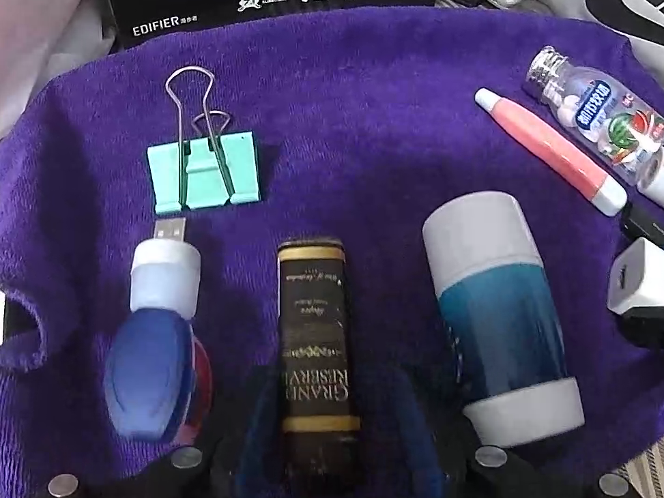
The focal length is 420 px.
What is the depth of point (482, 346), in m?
0.11
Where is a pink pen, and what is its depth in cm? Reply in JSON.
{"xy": [549, 149], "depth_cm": 17.0}
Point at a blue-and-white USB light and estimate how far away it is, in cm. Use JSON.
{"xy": [159, 323], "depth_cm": 10.1}
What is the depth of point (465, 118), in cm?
18.6
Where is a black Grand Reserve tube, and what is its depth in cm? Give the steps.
Location: (316, 343)
Opposite edges: (280, 367), (349, 365)
Span in pixels = √((349 − 280)² + (367 − 365)²) = 69 px
True span ≈ 2.0 cm
Distance = focal length × true span ÷ span in pixels = 420 × 2.0 ÷ 69 = 12.2 cm
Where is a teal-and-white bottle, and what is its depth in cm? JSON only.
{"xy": [501, 315], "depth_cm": 10.7}
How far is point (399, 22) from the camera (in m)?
0.18
